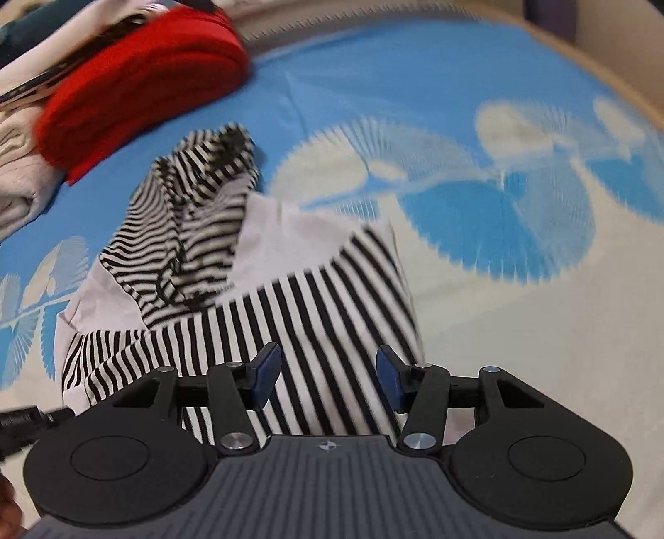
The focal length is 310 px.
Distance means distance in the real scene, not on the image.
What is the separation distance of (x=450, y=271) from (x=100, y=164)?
80.6cm

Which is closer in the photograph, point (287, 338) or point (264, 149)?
point (287, 338)

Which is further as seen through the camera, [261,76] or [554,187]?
[261,76]

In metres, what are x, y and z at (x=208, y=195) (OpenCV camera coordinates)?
(-0.155, -0.107, 0.372)

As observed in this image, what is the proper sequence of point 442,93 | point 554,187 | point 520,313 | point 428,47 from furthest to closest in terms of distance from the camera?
point 428,47
point 442,93
point 554,187
point 520,313

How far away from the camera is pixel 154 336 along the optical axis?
275 millimetres

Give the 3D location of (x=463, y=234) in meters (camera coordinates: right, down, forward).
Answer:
(0.137, -0.045, 0.292)

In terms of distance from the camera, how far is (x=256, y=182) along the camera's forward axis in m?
0.363

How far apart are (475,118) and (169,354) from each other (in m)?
0.503

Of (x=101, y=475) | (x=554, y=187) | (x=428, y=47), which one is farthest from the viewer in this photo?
(x=428, y=47)

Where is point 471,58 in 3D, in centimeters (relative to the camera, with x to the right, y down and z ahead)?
(30.8, -47.6, 49.2)

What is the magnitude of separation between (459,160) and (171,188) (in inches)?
15.36

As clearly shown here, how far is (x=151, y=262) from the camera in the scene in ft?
1.150

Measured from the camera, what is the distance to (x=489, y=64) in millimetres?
469

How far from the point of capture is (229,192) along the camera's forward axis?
34.1 cm

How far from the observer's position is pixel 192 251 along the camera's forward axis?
325mm

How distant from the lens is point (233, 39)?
522 mm

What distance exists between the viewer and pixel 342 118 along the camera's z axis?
433 mm

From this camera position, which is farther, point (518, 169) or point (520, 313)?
point (518, 169)

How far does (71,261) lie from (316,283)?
481 mm

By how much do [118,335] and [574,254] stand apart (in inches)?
20.22

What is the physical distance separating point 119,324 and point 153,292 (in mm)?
64

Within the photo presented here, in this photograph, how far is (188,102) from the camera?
1.868 ft
